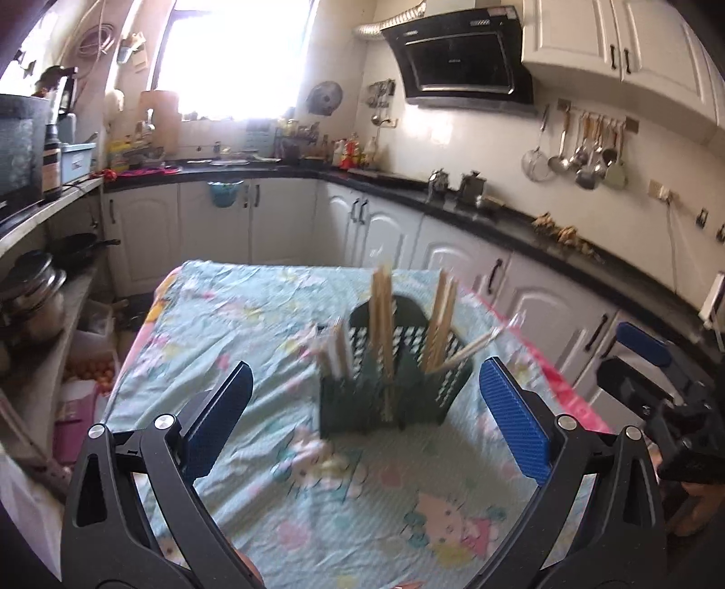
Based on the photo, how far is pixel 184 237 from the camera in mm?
1249

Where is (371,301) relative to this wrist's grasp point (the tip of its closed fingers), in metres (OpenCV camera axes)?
(0.011, -0.020, 0.182)

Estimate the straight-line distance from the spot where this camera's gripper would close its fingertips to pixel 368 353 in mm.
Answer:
191

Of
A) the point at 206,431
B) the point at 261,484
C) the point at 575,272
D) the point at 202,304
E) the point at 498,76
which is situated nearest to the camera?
the point at 206,431

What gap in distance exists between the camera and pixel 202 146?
150.7cm

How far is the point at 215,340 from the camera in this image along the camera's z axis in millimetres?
419

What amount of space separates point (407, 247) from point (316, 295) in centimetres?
65.0

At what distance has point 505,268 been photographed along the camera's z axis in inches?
32.01

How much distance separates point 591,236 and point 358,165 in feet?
5.052

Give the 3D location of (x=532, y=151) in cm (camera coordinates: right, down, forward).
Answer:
(83.0, -66.9, 105.2)

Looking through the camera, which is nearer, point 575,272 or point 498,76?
point 575,272

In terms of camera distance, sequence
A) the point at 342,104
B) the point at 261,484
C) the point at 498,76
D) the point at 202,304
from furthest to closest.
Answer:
the point at 342,104 > the point at 498,76 > the point at 202,304 > the point at 261,484

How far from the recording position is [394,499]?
241 mm

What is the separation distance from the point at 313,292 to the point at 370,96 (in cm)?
198.4

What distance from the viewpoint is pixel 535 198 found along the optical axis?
1.129 meters

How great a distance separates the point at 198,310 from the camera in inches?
18.92

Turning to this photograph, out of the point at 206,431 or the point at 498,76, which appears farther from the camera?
the point at 498,76

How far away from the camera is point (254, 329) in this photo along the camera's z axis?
46.6 cm

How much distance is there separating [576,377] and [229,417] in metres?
0.934

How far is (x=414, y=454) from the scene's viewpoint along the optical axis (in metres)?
0.299

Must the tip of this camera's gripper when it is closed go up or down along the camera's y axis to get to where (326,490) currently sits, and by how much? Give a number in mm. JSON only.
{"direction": "down", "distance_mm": 182}

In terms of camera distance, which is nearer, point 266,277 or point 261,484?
point 261,484

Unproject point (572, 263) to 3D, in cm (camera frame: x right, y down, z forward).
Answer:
(60.0, -7.2, 62.9)

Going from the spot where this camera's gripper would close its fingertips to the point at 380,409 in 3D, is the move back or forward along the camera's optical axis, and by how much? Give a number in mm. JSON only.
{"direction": "forward", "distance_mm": 181}

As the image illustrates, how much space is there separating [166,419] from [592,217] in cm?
143.9

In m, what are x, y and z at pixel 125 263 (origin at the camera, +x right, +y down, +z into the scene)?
(-1.241, -0.134, 1.074)

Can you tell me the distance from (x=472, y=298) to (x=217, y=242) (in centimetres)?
131.9
